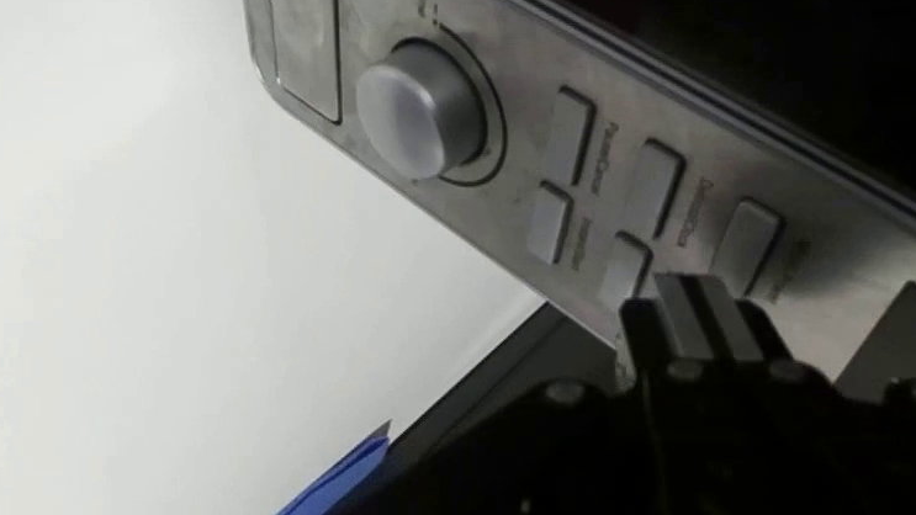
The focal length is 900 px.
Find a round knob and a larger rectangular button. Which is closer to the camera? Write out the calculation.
Round knob: pixel (418, 104), depth ≈ 19.0 cm
Larger rectangular button: pixel (660, 165), depth ≈ 16.7 cm
Depths: 16.7 < 19.0
Closer to the camera: larger rectangular button
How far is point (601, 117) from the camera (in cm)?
17.1
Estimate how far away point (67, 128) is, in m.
0.225
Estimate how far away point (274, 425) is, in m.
0.396
